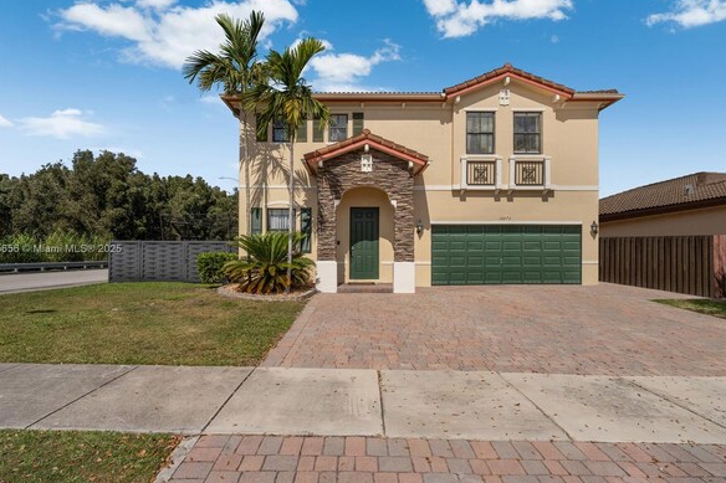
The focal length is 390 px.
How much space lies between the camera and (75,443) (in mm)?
3331

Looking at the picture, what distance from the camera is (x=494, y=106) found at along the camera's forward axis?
1558 cm

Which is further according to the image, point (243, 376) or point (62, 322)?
point (62, 322)

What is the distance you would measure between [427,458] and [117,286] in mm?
15723

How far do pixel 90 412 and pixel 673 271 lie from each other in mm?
17399

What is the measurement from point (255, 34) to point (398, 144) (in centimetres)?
633

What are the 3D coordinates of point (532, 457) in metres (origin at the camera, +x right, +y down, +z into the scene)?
(1.44, 1.83, 3.28)

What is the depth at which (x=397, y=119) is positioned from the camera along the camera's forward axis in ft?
51.4

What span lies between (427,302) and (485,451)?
27.0ft

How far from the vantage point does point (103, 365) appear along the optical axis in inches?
214

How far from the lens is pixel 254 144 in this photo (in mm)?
15752

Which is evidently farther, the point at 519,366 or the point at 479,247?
the point at 479,247

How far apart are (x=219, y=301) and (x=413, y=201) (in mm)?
7710

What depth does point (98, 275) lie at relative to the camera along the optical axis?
2364 cm

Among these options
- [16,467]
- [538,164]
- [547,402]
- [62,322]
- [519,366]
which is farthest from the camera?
[538,164]

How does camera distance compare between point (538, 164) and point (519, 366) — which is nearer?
point (519, 366)

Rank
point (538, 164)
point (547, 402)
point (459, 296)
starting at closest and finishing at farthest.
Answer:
point (547, 402)
point (459, 296)
point (538, 164)

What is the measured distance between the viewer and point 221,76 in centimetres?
1382

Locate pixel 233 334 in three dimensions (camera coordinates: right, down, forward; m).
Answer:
(-2.47, 1.77, 7.39)

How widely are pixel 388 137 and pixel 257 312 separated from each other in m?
9.16

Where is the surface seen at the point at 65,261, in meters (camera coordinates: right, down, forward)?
(-22.89, 1.53, 29.87)

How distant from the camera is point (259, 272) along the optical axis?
1248 centimetres

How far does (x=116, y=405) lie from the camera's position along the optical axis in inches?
162
